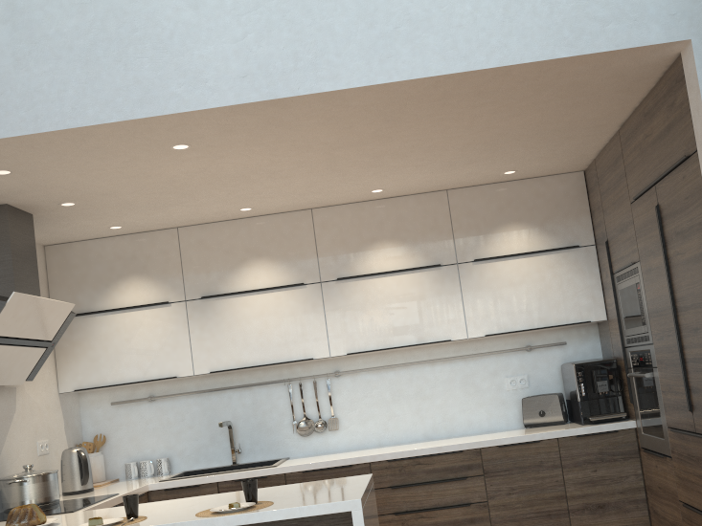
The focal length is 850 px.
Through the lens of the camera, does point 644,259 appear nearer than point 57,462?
Yes

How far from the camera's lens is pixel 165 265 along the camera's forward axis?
17.8ft

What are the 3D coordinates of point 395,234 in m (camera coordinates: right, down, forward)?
(0.28, -0.18, 5.33)

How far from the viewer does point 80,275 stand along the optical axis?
5449mm

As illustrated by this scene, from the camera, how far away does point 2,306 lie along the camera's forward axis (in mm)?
4052

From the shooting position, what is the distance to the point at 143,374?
533 cm

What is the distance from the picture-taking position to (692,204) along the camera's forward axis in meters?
3.42

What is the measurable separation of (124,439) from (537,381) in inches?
108

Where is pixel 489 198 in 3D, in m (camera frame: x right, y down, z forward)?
(0.87, -0.40, 5.31)

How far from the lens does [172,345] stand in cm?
534

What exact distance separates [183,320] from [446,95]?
2562 millimetres

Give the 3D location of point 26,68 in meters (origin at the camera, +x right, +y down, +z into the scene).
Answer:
(-1.27, -0.76, 3.42)

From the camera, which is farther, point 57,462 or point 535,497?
point 57,462

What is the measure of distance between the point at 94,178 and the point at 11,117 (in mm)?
739

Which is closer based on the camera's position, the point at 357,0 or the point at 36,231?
the point at 357,0

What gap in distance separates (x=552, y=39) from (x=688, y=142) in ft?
2.30

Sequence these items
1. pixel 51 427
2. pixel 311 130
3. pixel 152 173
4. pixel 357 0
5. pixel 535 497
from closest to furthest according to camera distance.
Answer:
pixel 357 0
pixel 311 130
pixel 152 173
pixel 535 497
pixel 51 427

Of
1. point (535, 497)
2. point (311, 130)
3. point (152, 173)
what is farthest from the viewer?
point (535, 497)

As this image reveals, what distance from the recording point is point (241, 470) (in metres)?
4.97

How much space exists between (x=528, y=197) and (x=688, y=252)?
1.81m

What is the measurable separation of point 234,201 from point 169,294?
854 millimetres

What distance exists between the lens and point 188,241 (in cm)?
542

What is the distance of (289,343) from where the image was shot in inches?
208
